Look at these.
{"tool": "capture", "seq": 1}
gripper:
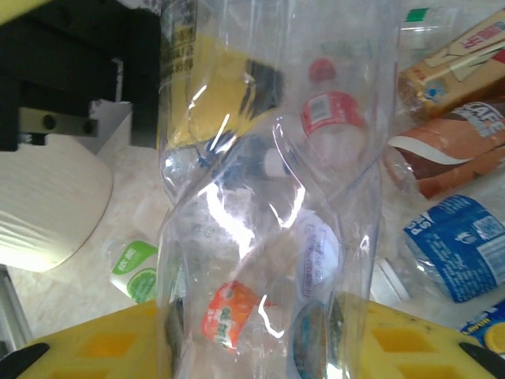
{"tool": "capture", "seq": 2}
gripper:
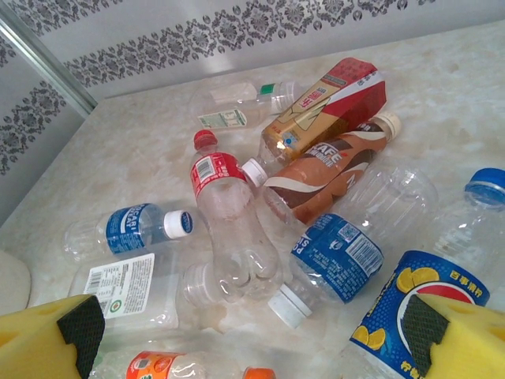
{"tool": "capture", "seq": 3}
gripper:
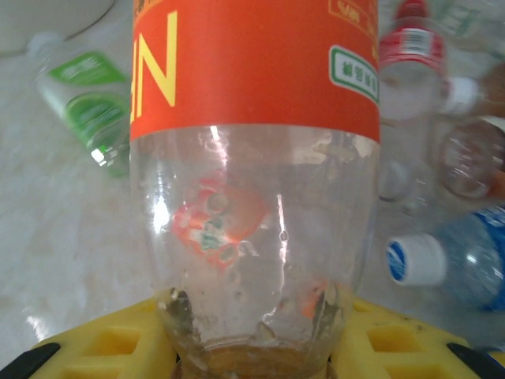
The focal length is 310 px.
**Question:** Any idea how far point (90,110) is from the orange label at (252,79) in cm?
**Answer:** ~18.0 centimetres

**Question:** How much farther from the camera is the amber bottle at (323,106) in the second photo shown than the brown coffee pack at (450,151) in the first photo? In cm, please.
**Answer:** 10.1 centimetres

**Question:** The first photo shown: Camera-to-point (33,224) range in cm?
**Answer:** ~41.8 centimetres

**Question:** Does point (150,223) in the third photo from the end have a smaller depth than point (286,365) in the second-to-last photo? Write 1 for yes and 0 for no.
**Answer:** 0

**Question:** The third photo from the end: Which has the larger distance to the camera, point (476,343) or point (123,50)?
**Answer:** Point (123,50)

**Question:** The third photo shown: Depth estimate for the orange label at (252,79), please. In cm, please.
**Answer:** ~6.1 centimetres

